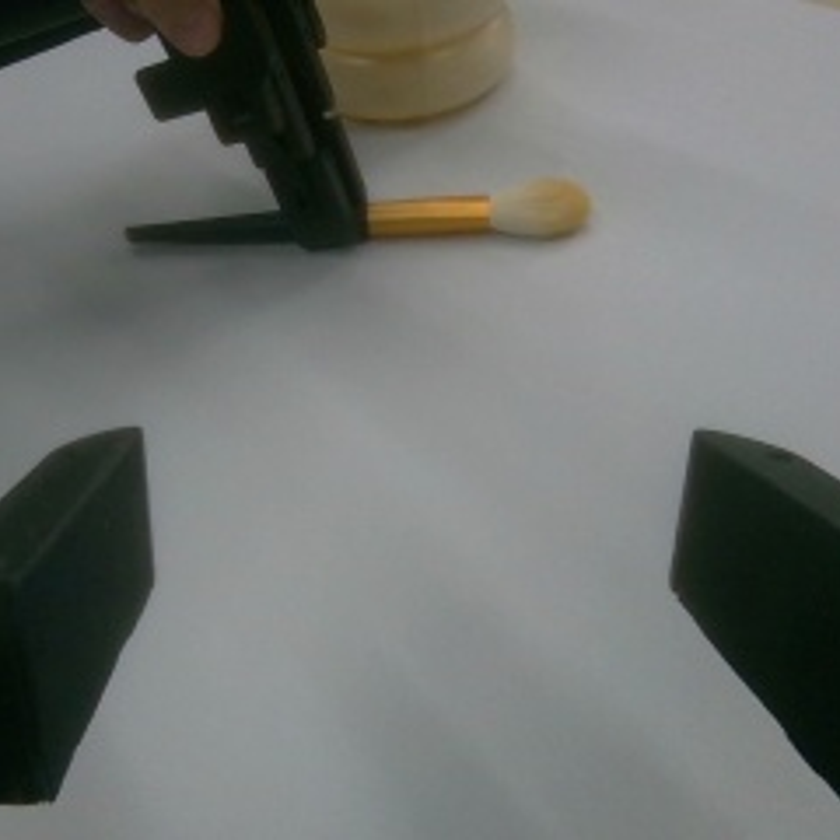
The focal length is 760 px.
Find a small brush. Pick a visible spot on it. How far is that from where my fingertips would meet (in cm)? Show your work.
Where the fingertips would meet: at (401, 464), depth ~ 11.2 cm
Small brush: at (540, 211), depth ~ 27.7 cm
Forward = object depth - fingertip depth = 27.7 - 11.2 = 16.5 cm
Right of the fingertips ~ 6.4 cm
Down from the fingertips ~ -8.3 cm
Total distance = sqrt(forward**2 + right**2 + down**2) = sqrt(16.5**2 + 6.4**2 + (-8.3)**2) = 19.5 cm
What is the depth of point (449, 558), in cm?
19.9
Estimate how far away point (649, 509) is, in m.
0.200
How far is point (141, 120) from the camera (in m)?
0.391
